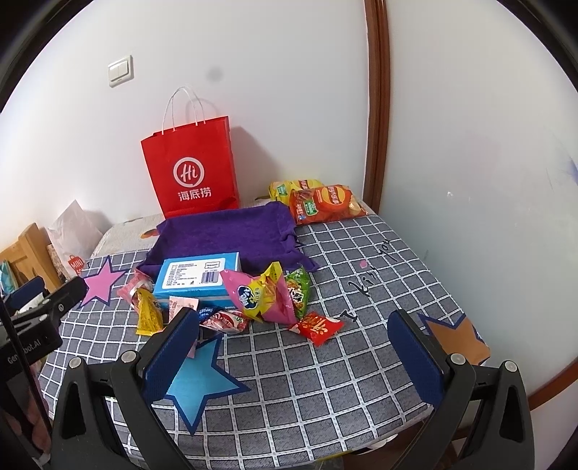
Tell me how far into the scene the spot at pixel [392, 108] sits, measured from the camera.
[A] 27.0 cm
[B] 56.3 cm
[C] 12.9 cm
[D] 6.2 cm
B
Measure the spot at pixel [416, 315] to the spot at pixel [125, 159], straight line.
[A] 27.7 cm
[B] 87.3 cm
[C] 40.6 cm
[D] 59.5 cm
B
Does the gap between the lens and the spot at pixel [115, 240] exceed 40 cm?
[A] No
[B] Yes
B
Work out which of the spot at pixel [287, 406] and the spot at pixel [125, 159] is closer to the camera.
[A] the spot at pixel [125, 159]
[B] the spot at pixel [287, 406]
B
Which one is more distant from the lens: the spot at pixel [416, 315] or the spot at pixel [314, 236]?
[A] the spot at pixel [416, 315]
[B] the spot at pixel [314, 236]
B
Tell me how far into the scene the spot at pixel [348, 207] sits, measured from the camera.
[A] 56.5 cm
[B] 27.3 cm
A
